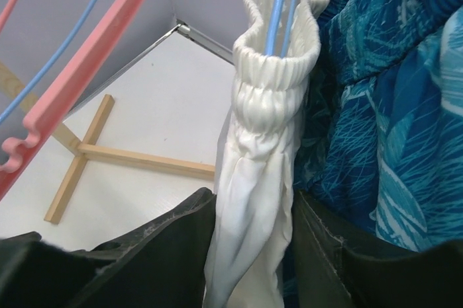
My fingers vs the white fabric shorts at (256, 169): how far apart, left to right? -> Around 0.3 cm to the right.
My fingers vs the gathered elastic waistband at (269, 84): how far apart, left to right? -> Around 0.7 cm to the right.
